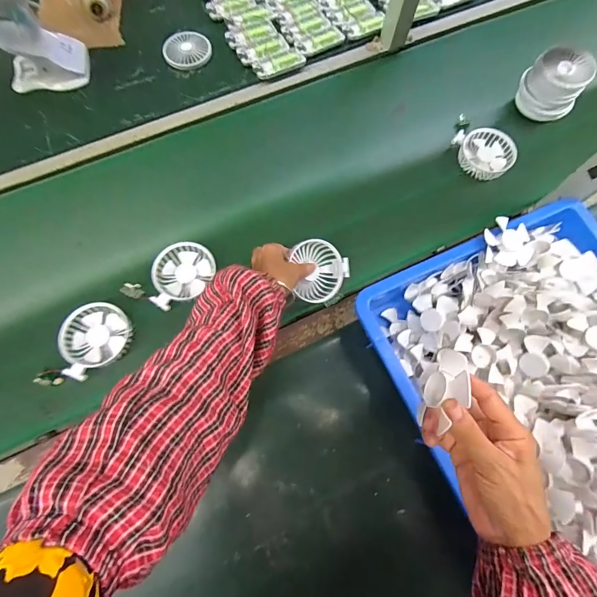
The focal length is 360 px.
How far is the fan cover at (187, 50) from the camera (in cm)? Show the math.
Edges: (162, 50), (212, 50)
Physical size ≈ 9.5 cm
Size in the image = 212 - 162 = 50 px
Depth = focal length · physical size / size in the image = 360 · 9.5 / 50 = 68.4 cm
